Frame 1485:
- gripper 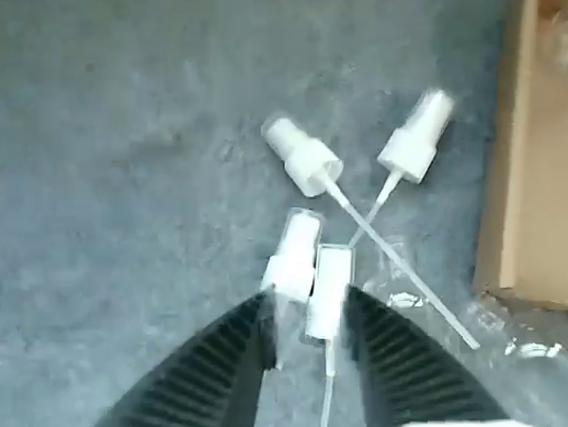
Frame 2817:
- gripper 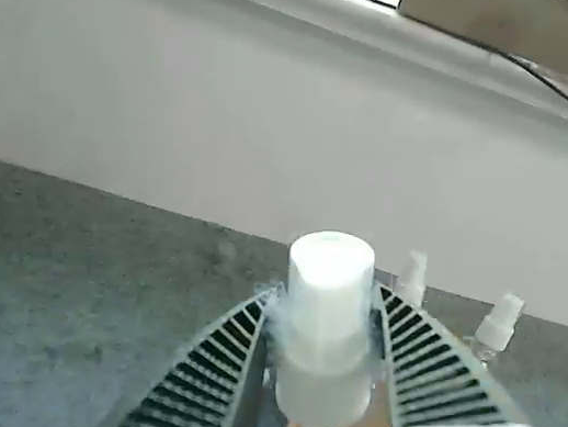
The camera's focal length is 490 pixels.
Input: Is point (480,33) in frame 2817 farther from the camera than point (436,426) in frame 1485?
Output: Yep
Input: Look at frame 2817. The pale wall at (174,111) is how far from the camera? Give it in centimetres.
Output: 47.4
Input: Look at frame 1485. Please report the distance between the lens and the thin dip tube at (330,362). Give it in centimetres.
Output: 22.6
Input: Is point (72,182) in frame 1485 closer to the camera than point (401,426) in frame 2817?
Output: Nope
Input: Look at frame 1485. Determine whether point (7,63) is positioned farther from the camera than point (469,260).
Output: Yep
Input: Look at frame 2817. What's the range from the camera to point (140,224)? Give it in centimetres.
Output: 51.0
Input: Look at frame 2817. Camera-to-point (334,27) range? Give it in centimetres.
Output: 41.6
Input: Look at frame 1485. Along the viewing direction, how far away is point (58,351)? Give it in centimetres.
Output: 24.3
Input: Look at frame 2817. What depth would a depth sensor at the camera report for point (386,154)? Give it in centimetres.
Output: 48.4
